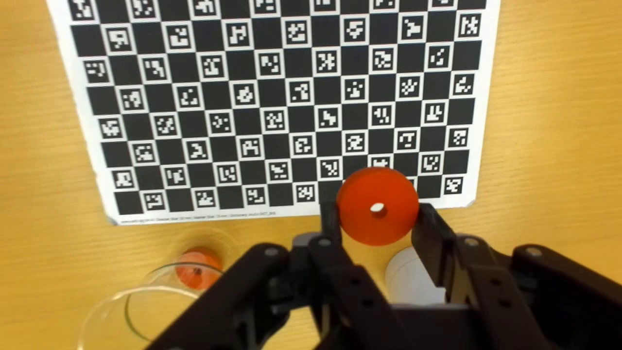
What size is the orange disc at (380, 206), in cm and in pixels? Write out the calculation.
True size: about 3.6 cm
Edges: (337, 206), (418, 206)
Apparent size = 418 - 337 = 81 px
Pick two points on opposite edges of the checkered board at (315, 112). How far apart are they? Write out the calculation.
True size: about 30.0 cm
Edges: (77, 112), (485, 112)
Apparent size = 485 - 77 = 408 px
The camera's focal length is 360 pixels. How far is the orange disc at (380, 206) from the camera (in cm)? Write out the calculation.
Depth = focal length * true size / apparent size = 360 * 3.6 / 81 = 16.0 cm
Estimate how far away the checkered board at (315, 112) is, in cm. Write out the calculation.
Depth = focal length * true size / apparent size = 360 * 30.0 / 408 = 26.5 cm
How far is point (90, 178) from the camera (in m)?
0.283
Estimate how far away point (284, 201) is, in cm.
28.8
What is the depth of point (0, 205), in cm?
28.6
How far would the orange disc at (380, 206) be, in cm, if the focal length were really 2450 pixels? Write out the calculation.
Depth = focal length * true size / apparent size = 2450 * 3.6 / 81 = 108.9 cm
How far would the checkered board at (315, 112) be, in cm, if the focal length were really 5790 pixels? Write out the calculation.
Depth = focal length * true size / apparent size = 5790 * 30.0 / 408 = 425.7 cm
